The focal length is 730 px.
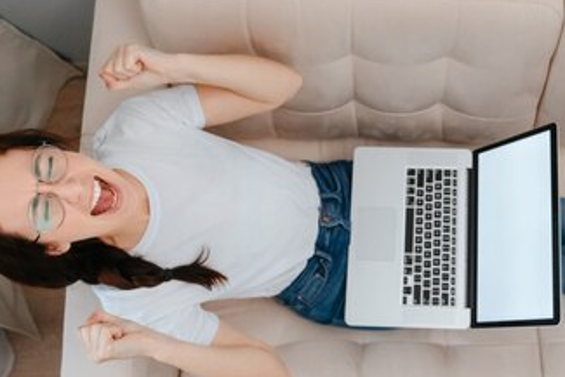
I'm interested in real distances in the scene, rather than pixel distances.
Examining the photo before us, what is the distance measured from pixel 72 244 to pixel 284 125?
1.87 feet

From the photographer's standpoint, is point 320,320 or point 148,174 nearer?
point 148,174

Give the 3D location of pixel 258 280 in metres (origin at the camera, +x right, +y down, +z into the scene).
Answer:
(-0.05, 0.18, 1.47)

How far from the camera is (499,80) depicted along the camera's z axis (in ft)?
4.60

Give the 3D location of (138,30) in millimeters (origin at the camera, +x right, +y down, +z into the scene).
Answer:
(-289, -320, 1552)

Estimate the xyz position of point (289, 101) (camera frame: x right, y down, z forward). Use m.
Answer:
(0.02, -0.18, 1.53)

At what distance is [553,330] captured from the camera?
151 centimetres

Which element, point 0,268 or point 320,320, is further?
point 320,320

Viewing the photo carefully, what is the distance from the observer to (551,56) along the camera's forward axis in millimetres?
1358

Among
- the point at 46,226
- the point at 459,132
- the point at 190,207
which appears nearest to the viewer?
the point at 46,226

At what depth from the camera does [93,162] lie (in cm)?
121

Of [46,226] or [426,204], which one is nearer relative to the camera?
[46,226]

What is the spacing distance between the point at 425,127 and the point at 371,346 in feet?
1.61

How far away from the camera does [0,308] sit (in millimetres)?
1876

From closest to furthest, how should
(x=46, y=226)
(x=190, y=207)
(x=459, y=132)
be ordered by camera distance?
(x=46, y=226) < (x=190, y=207) < (x=459, y=132)

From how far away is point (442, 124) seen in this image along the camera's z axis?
5.18ft

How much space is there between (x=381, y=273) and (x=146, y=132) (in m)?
0.54

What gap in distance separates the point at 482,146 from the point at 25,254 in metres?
0.90

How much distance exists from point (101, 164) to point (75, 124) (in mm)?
935

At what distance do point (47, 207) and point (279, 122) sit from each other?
2.00 ft

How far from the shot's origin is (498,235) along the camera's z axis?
4.60ft

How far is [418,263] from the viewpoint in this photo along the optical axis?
4.88ft

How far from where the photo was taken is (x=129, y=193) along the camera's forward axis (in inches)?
49.1
